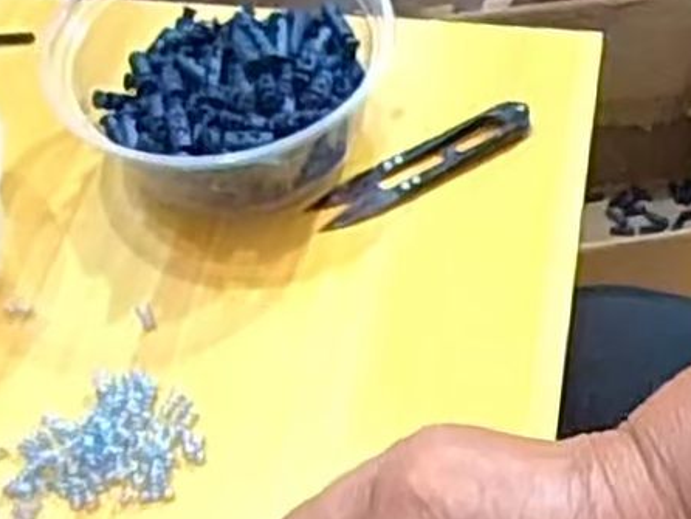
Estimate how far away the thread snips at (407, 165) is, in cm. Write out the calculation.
Edges: (313, 213), (529, 107)
Physical size: about 10.2 cm
Apparent size = sqrt((529 - 313)^2 + (213 - 107)^2) = 241 px
Focal length: about 1130 px
Distance from the camera = focal length * physical size / apparent size = 1130 * 10.2 / 241 = 47.8 cm
